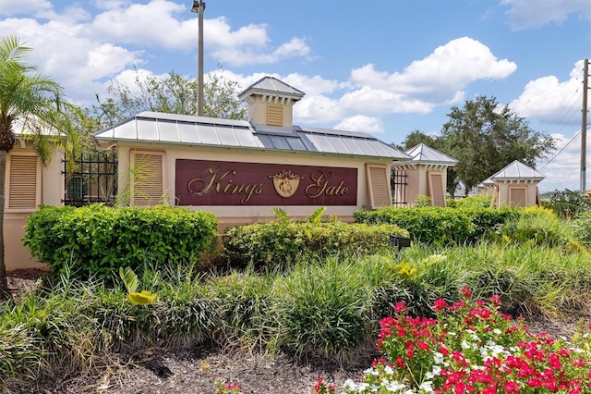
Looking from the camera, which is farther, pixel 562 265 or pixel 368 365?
pixel 562 265

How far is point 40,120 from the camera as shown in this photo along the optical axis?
6.70 metres

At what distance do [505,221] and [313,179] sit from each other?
610cm

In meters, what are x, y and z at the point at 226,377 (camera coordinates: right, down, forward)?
(-0.77, 2.03, 4.44)

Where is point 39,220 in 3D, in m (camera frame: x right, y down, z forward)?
(-4.10, 0.38, 6.32)

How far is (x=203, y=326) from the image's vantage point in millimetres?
5039

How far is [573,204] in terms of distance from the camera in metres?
12.4

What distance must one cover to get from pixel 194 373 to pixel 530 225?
983cm

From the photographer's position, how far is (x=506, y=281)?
639cm

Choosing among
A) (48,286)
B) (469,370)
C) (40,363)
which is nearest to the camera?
(469,370)

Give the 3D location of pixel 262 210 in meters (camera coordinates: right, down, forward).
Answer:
(-0.81, 0.33, 9.73)

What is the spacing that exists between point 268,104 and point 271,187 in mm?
2325

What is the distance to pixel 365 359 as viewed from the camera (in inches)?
190

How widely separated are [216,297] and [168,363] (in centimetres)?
99

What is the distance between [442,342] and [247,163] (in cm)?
658

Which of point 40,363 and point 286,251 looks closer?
point 40,363

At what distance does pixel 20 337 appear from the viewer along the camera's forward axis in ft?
13.9

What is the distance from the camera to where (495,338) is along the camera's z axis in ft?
13.5

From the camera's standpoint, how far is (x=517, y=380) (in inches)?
124

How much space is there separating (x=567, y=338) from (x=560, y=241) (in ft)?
16.8

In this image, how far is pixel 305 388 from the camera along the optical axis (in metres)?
4.26

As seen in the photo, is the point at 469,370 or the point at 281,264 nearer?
the point at 469,370

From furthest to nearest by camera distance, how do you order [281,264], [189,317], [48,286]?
[281,264] → [48,286] → [189,317]
